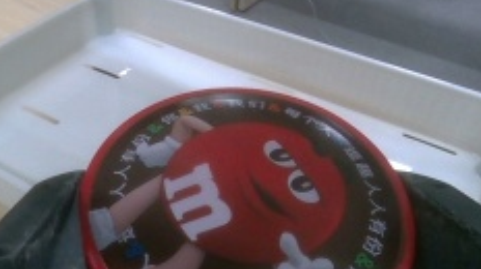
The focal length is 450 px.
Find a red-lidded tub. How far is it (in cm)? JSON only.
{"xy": [247, 220], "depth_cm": 8.1}
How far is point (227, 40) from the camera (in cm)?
34.6
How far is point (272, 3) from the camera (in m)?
1.870
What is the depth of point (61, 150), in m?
0.285
